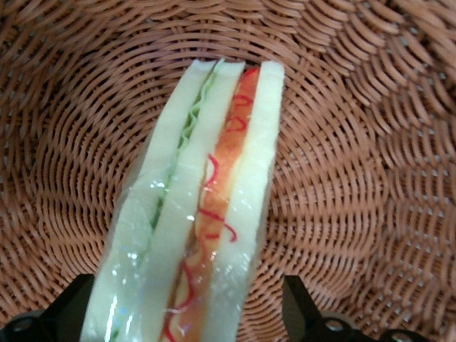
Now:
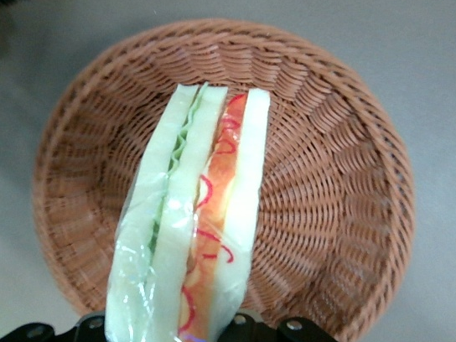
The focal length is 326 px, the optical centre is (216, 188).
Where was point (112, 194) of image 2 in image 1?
[49, 185]
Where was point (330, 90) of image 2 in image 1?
[399, 28]
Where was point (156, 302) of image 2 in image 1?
moved
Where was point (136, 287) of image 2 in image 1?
moved
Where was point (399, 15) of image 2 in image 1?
out of view
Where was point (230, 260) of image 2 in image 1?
moved
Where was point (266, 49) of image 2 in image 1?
out of view
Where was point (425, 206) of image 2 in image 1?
out of view
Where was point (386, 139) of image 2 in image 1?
out of view
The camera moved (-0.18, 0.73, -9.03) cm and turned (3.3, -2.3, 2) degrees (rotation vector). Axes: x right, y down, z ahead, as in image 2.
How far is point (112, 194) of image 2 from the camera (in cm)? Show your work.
Same point in image 1: (49, 185)
Lens distortion: small
Corrected for the turn = (49, 185) rotated by (-3.3, 2.3, -2) degrees = (65, 209)
Shift in x = 65 - 112 = -47 px
Pixels from centre = 65 - 216 = -151 px
Depth = (focal length * move right - pixels from centre * move ahead) / shift = (326 * (-0.18) - (-151) * (-9.03)) / (-47) = (-58.68 - 1363.53) / (-47) = -1422.21 / (-47) = 30.3 cm
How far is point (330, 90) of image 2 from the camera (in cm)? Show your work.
Same point in image 1: (399, 28)
Lens distortion: small
Corrected for the turn = (399, 28) rotated by (-3.3, 2.3, -2) degrees = (406, 41)
Shift in x = 406 - 330 = 76 px
Pixels from centre = 406 - 216 = 190 px
Depth = (focal length * move right - pixels from centre * move ahead) / shift = (326 * (-0.18) - 190 * (-9.03)) / 76 = (-58.68 - (-1715.7)) / 76 = 1657.02 / 76 = 21.8 cm
